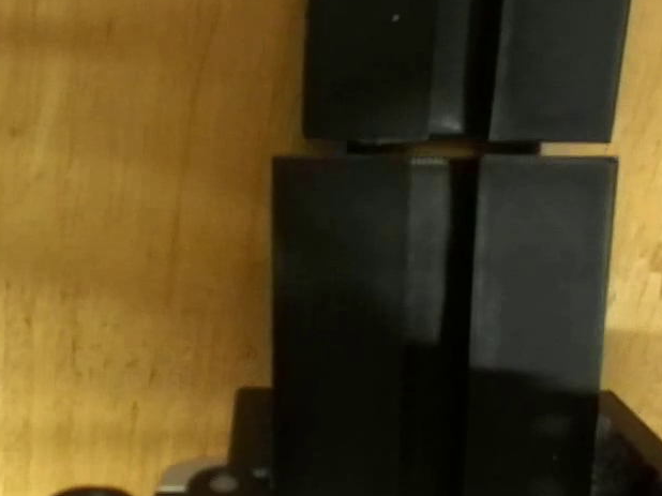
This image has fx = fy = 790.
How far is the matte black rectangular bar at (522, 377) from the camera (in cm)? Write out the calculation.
Physical span ≈ 2.4 cm
Edges: (468, 373), (598, 383)
Span in pixels = sqrt((598 - 468)^2 + (383 - 373)^2) = 130 px
Depth = focal length * physical span / span in pixels = 790 * 2.4 / 130 = 14.6 cm
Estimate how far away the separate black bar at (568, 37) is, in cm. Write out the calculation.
Physical span ≈ 2.1 cm
Edges: (500, 31), (624, 42)
Span in pixels = sqrt((624 - 500)^2 + (42 - 31)^2) = 124 px
Depth = focal length * physical span / span in pixels = 790 * 2.1 / 124 = 13.4 cm
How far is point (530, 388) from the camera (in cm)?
14.3
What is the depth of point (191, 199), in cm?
17.7
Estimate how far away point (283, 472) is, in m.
0.15
